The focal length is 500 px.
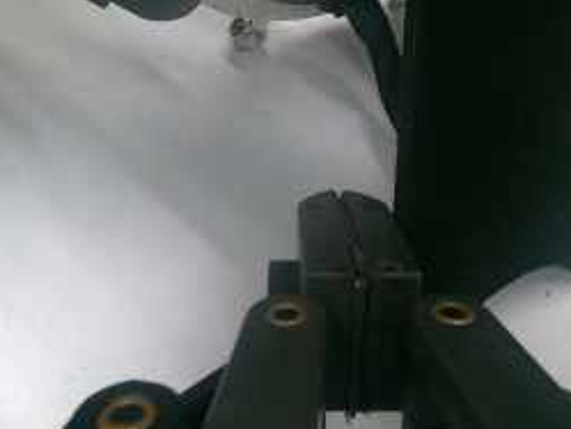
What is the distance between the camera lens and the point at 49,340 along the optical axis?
11.6cm

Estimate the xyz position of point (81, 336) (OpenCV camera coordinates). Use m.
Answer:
(-0.047, 0.028, 0.116)

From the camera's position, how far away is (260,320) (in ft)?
0.223

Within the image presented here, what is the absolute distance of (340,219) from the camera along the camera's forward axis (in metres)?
0.092

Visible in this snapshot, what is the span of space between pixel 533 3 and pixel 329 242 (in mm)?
67

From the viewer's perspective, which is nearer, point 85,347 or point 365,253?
point 365,253

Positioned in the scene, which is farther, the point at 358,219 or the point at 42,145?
the point at 42,145

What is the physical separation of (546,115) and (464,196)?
0.110 feet

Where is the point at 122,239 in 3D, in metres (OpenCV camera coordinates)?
(-0.042, 0.006, 0.129)

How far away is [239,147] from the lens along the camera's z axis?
14.4 cm

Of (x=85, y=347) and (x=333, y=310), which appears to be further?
(x=85, y=347)

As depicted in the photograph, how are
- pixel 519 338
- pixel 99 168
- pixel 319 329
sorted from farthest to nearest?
pixel 99 168
pixel 519 338
pixel 319 329

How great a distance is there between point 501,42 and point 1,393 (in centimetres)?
13.0

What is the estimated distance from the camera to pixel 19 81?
161mm

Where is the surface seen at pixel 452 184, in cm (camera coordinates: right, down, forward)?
(3.1, -0.5, 9.0)

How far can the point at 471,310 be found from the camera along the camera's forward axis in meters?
0.068

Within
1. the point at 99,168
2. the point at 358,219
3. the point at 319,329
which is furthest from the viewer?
the point at 99,168

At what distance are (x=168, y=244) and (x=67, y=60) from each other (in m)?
0.082

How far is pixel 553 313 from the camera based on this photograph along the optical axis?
0.115 m

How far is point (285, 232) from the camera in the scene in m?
0.129

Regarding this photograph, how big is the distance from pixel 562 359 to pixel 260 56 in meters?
0.123

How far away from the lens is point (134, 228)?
131 mm

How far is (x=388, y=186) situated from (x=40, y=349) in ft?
0.311
